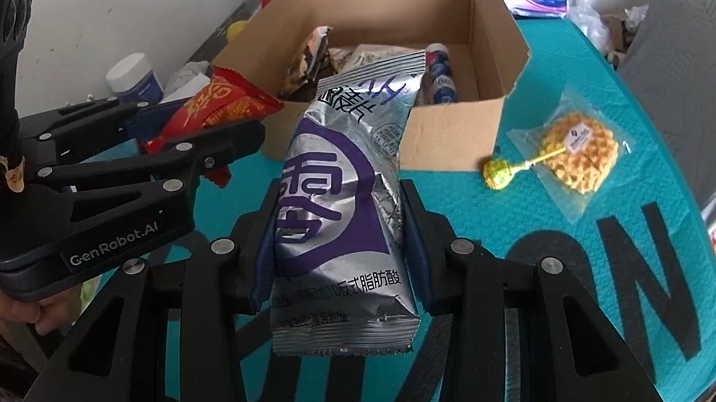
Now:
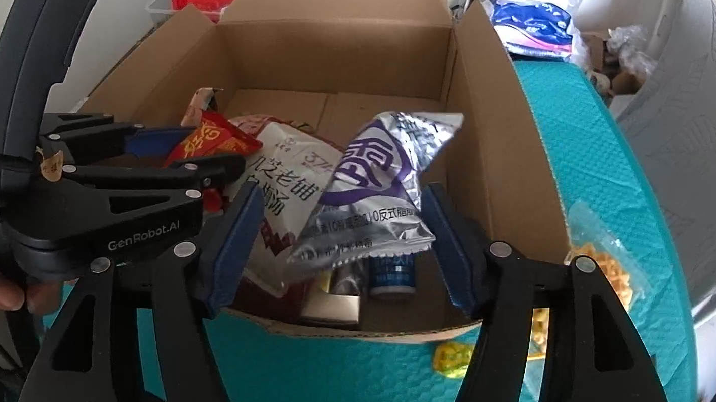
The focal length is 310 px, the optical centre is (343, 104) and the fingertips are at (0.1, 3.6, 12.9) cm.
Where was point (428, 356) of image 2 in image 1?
[479, 178]
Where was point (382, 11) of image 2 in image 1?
out of view
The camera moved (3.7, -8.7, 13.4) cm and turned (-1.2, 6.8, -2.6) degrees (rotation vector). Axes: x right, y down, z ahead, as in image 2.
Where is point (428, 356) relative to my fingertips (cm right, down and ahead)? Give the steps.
Same point in image 1: (479, 178)
Lens distortion: too large to triangulate
Depth ≈ 13.8 cm
Right of the camera ≈ 5.3 cm
Down from the camera ≈ 15.5 cm
From the fingertips = (right, down, depth) - fingertips = (5.3, 15.5, 13.8) - (0.1, 3.6, 12.9) = (5.2, 11.9, 0.9) cm
Between the fingers? no
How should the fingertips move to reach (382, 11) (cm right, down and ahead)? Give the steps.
Same point in image 1: out of view, so can't triangulate
Depth ≈ 27.3 cm
Right of the camera ≈ 3.6 cm
Down from the camera ≈ -8.5 cm
From the fingertips = (right, down, depth) - fingertips = (3.6, -8.5, 27.3) - (0.1, 3.6, 12.9) = (3.5, -12.1, 14.4) cm
Between the fingers? no
